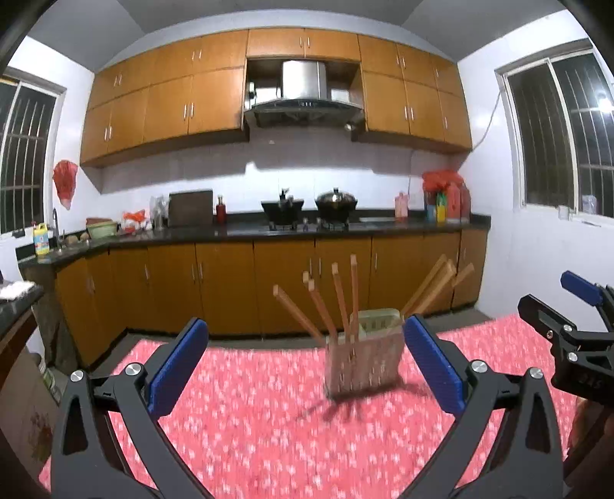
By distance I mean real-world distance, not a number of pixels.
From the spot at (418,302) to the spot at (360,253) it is 25.5 in.
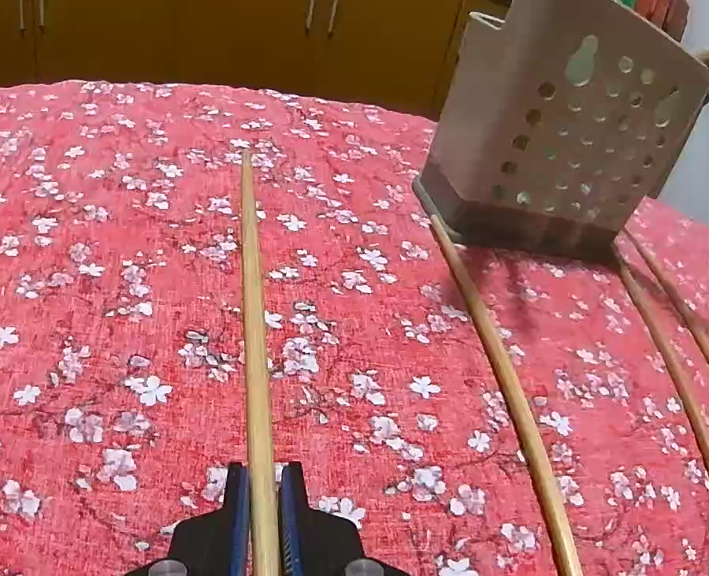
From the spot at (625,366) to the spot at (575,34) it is 5.9 in.
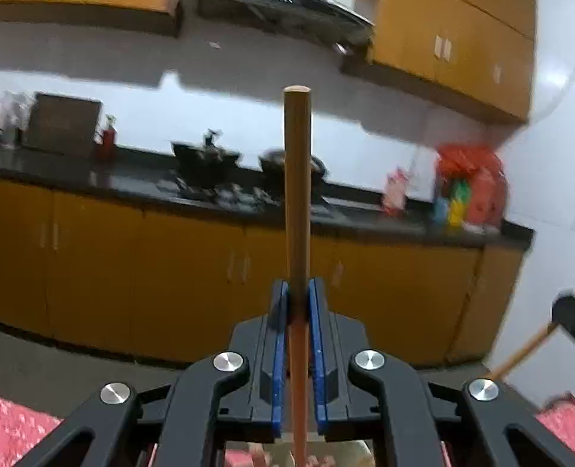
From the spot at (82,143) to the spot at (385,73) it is 61.6 in.
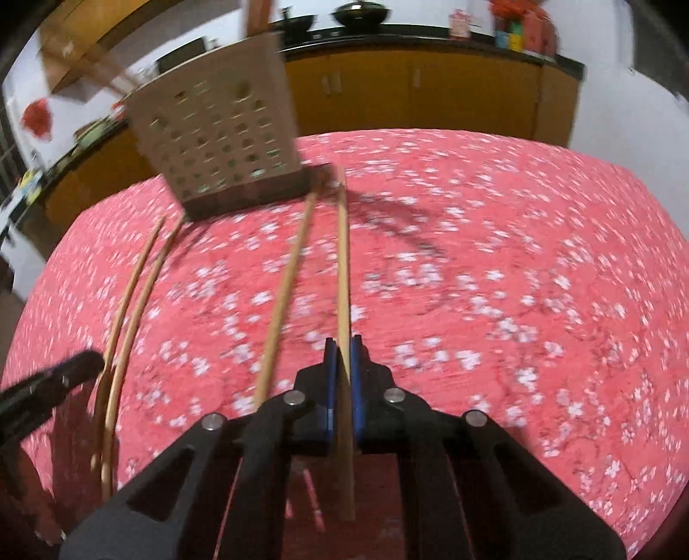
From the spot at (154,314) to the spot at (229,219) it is 4.2 in.
